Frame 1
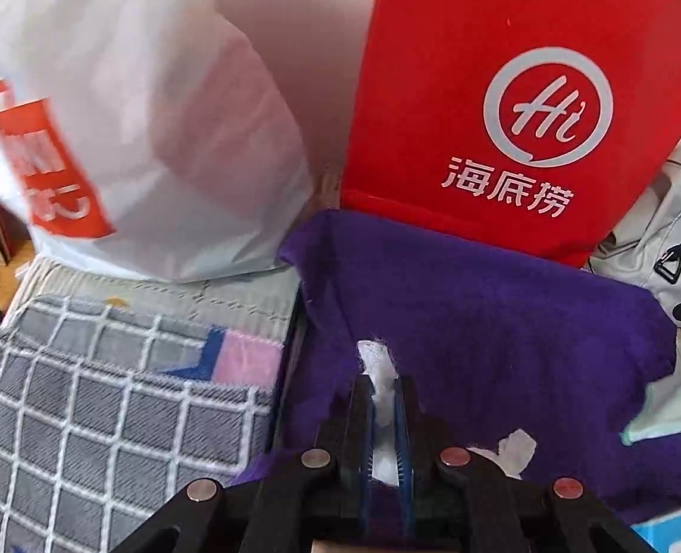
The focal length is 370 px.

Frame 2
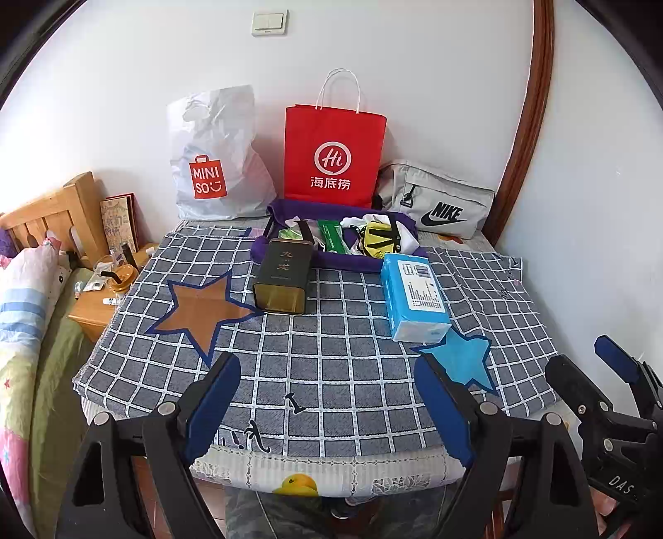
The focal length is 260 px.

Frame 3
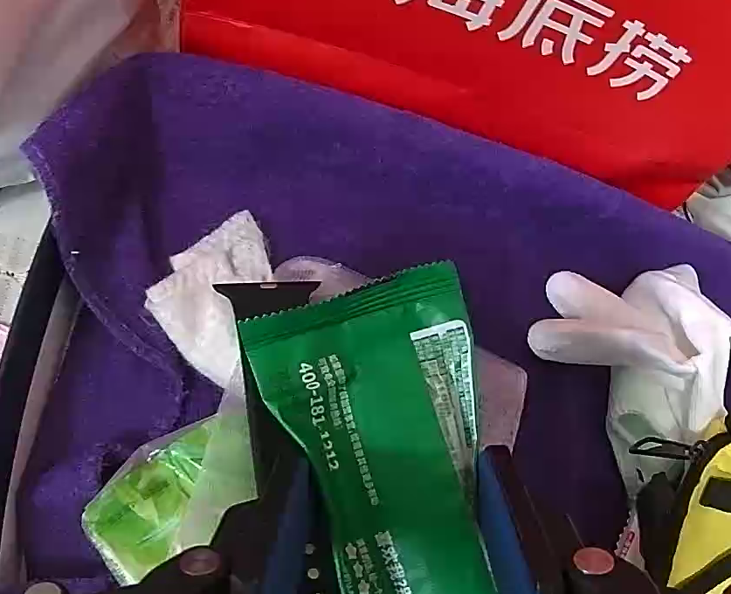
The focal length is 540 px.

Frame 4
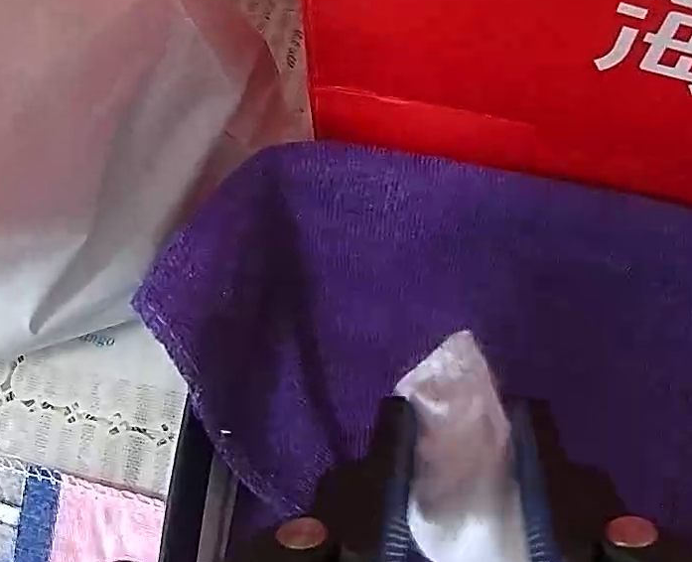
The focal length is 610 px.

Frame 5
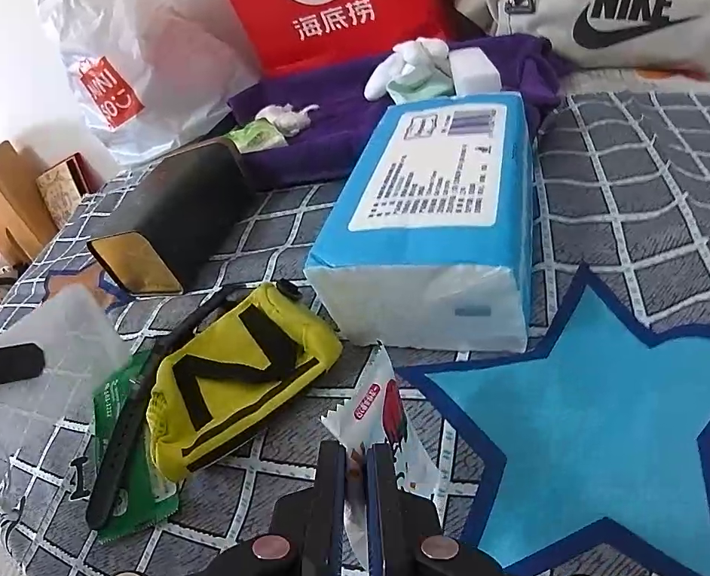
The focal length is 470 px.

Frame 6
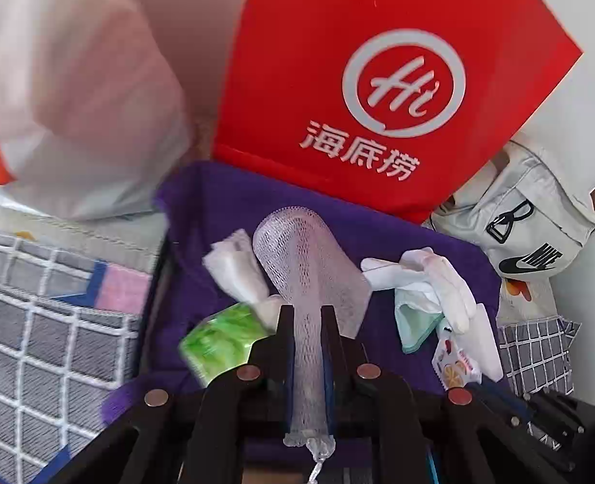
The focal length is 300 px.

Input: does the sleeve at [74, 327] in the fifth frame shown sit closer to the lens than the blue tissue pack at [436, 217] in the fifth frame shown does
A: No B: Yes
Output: A: No
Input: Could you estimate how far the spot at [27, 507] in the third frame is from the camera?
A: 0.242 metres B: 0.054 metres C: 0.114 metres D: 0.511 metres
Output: C: 0.114 metres
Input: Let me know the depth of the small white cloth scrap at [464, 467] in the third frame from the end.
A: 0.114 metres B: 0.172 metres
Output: A: 0.114 metres
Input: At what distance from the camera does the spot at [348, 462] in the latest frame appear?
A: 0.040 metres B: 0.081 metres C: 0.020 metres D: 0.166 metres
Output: D: 0.166 metres
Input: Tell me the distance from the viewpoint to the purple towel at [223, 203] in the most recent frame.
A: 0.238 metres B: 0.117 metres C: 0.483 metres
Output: A: 0.238 metres
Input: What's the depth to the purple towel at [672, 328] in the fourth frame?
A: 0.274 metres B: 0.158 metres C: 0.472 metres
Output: B: 0.158 metres
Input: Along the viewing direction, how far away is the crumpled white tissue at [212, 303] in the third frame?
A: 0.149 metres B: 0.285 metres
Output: A: 0.149 metres
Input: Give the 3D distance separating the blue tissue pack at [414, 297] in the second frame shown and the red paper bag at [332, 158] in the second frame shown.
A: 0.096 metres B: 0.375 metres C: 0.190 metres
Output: B: 0.375 metres
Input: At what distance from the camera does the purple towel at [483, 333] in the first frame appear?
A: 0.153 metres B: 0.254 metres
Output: B: 0.254 metres
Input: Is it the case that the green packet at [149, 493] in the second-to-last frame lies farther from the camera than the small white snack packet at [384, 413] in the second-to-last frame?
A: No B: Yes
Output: B: Yes
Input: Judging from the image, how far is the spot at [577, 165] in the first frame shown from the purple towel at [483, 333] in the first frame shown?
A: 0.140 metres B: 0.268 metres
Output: A: 0.140 metres
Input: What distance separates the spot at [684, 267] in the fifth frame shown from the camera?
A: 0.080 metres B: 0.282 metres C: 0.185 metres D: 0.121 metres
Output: C: 0.185 metres
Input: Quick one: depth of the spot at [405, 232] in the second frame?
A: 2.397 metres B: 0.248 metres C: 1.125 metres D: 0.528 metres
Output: D: 0.528 metres
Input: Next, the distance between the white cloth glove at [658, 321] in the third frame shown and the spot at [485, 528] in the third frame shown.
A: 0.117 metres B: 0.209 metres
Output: A: 0.117 metres
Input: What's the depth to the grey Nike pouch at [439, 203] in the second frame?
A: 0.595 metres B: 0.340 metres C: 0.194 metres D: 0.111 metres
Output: A: 0.595 metres
